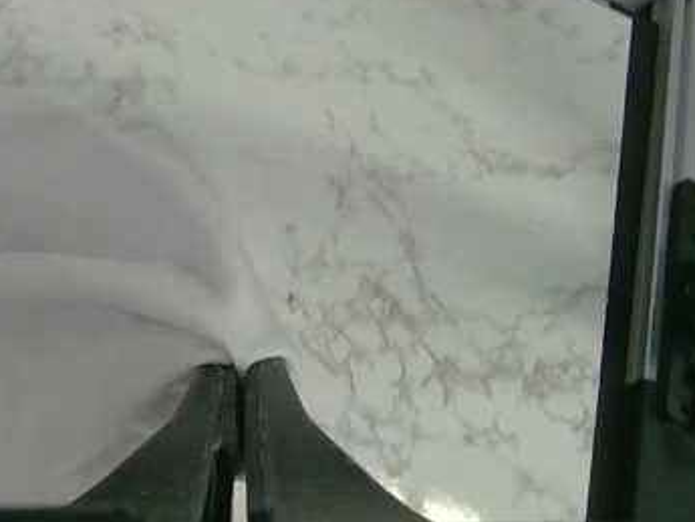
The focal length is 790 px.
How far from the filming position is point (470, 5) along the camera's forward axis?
2.123 feet

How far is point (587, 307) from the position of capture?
0.592 meters

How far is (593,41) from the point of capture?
68.8 cm

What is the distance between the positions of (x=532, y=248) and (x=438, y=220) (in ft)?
0.250

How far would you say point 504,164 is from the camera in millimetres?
606

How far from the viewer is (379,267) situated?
535 millimetres

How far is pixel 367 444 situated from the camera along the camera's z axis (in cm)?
49.1

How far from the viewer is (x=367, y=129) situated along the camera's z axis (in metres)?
0.568

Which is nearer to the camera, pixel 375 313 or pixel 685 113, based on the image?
pixel 375 313

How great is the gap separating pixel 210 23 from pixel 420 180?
0.603ft

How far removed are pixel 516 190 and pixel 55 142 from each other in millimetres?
332

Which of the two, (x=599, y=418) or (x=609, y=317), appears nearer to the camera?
(x=599, y=418)

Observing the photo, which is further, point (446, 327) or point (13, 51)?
point (446, 327)

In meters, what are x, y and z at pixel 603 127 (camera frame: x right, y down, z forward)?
(0.201, -0.106, 0.658)

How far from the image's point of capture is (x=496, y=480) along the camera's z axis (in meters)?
0.517

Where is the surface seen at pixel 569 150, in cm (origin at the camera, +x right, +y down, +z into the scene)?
(16.9, -8.6, 63.6)

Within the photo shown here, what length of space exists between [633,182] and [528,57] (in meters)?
0.129

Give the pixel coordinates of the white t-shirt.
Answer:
(37, 297)
